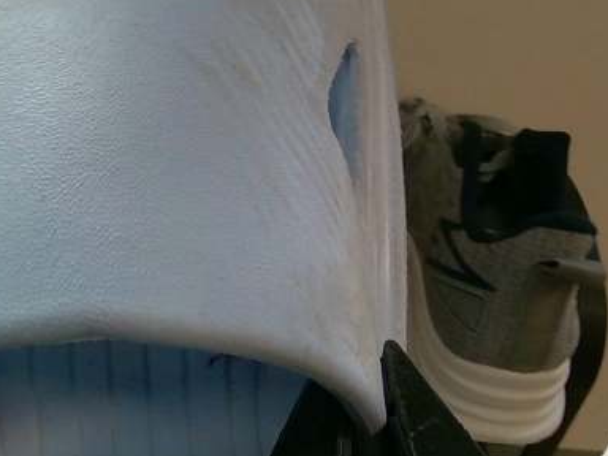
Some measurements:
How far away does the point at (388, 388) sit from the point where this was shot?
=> 8.2 cm
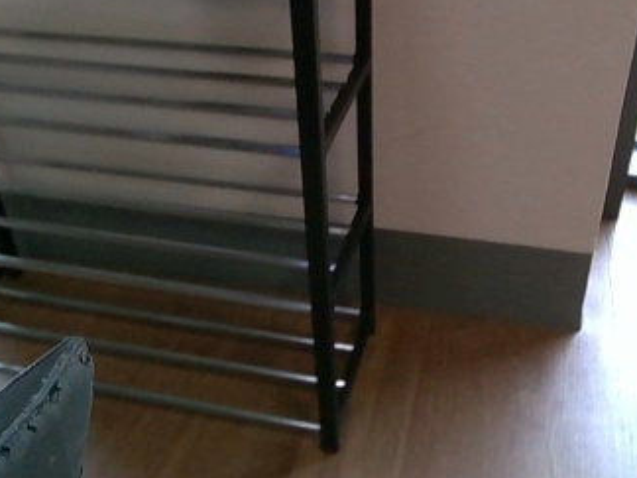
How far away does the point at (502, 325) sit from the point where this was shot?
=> 92.0 cm
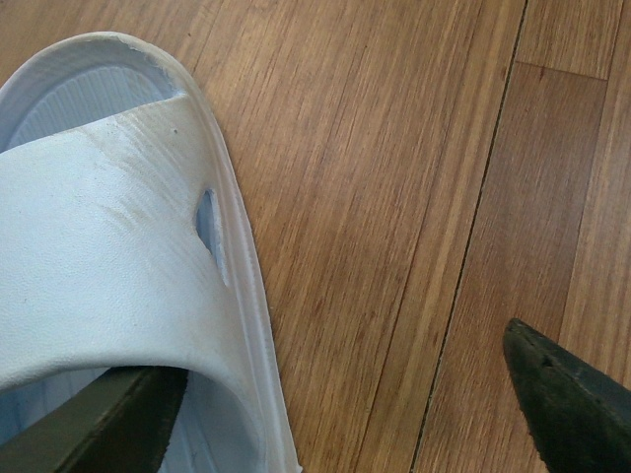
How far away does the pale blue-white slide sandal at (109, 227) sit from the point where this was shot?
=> 8.4 cm
